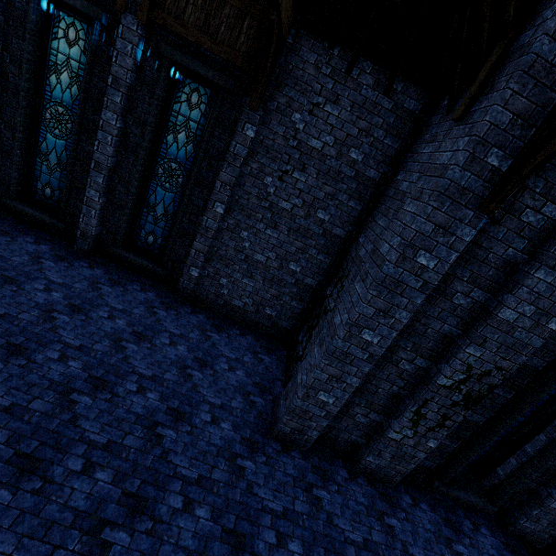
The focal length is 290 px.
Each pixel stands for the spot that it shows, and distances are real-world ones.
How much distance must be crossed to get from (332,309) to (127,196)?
238 inches

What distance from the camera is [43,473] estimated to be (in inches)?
149

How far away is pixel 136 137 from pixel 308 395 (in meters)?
7.12

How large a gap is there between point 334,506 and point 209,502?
91.5 inches

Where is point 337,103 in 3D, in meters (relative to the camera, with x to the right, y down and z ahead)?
(1.30, -3.83, 6.47)

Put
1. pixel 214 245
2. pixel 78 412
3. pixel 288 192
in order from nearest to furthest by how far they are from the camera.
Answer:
pixel 78 412
pixel 288 192
pixel 214 245

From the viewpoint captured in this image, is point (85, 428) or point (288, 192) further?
point (288, 192)

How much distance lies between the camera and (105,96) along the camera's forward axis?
6.62 metres

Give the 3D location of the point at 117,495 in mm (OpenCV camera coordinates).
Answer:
(-2186, 2955, 3957)

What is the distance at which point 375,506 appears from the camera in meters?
5.61

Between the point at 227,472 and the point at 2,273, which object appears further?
the point at 2,273

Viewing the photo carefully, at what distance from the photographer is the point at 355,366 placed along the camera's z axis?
5.09 m

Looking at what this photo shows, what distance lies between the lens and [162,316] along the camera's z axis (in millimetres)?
7479

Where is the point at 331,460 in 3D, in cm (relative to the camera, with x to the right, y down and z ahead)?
(109, 375, 605)

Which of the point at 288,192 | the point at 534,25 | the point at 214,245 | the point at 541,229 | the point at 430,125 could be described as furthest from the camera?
the point at 214,245

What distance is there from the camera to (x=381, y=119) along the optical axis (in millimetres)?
6535

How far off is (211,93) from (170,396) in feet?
22.3

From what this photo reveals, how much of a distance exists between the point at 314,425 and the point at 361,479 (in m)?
1.63

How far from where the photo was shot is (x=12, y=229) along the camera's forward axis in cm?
772

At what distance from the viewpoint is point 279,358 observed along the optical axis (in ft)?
26.9

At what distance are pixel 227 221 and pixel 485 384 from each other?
6.40 m

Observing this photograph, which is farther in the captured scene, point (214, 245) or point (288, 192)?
point (214, 245)

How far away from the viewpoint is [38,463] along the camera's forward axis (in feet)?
12.7
